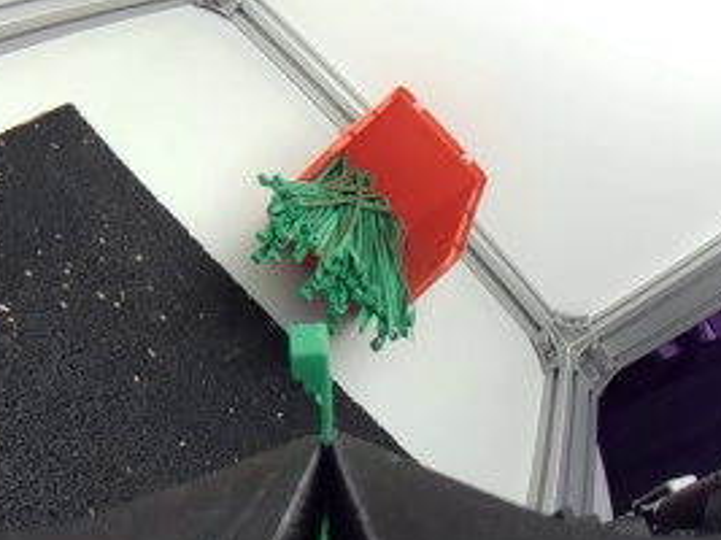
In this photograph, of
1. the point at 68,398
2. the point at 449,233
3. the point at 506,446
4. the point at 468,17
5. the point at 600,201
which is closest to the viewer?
the point at 68,398

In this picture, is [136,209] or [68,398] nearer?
[68,398]

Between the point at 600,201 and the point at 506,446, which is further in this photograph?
the point at 600,201

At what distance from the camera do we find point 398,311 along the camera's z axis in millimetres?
472

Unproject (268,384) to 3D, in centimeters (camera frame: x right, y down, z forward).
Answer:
(-6.8, 8.5, 44.4)

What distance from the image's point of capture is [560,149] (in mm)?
746

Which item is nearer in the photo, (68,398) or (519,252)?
(68,398)

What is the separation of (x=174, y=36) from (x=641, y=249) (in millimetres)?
652

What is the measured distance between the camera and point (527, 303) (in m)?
0.82

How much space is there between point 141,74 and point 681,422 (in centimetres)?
97.5

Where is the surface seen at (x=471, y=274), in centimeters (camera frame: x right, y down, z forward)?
(14.7, 0.5, 80.4)

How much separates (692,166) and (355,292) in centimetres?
52.8

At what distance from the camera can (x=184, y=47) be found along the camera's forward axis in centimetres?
63.7

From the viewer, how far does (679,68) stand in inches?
25.38

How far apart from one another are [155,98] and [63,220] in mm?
208

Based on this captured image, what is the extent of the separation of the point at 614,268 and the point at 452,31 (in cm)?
38.4

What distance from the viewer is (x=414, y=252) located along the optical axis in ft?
2.01

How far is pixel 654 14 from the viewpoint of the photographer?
2.043ft

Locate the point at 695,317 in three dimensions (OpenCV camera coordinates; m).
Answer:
(0.457, 0.061, 0.743)

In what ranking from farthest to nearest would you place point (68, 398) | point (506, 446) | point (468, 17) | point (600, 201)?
point (600, 201), point (468, 17), point (506, 446), point (68, 398)

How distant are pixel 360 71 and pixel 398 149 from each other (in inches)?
6.69

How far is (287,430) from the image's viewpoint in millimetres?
435

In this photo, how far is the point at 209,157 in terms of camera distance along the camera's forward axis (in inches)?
22.13
